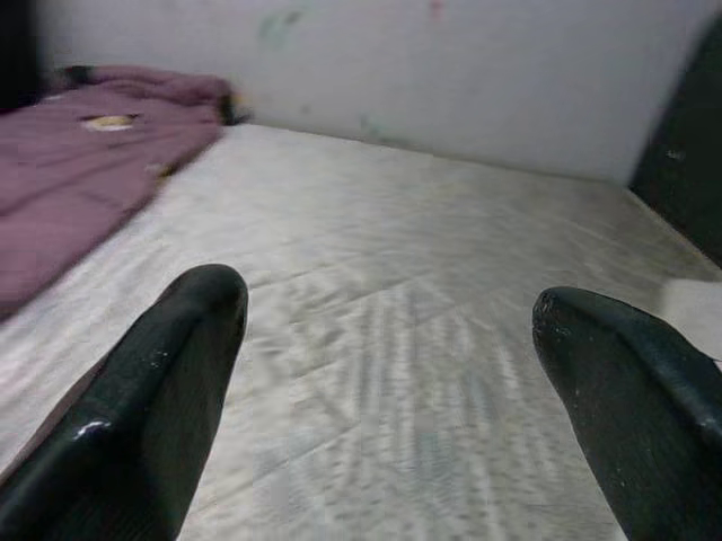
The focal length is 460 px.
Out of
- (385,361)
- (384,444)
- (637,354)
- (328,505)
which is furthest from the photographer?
(385,361)

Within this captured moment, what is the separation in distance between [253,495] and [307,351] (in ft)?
0.639

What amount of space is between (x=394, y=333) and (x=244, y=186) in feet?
1.632

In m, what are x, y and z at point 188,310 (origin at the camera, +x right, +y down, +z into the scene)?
(-0.029, 0.007, 0.076)

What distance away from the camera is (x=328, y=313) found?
2.100 ft

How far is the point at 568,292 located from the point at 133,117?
1.206 m

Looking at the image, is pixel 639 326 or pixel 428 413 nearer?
pixel 639 326

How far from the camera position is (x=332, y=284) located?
702mm

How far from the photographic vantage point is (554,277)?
82.8 cm

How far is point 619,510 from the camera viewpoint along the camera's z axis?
0.073 m

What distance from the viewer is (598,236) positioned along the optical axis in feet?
3.307

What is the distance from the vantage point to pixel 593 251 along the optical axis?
3.085ft

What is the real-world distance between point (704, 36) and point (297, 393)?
1.262 metres

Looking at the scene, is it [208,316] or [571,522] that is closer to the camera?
[208,316]

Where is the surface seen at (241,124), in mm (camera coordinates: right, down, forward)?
(-341, -406, 1273)

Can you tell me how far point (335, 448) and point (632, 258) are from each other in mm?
781

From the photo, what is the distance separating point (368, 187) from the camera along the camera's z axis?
103.5 cm

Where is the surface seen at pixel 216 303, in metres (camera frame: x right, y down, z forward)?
(-0.027, 0.006, 0.085)

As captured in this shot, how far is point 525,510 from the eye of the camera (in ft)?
1.425

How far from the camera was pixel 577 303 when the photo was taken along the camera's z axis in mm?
86

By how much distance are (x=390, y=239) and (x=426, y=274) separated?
11.8 centimetres

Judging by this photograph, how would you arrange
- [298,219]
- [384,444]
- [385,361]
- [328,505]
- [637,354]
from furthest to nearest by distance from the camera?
[298,219], [385,361], [384,444], [328,505], [637,354]

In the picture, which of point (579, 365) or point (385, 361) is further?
point (385, 361)
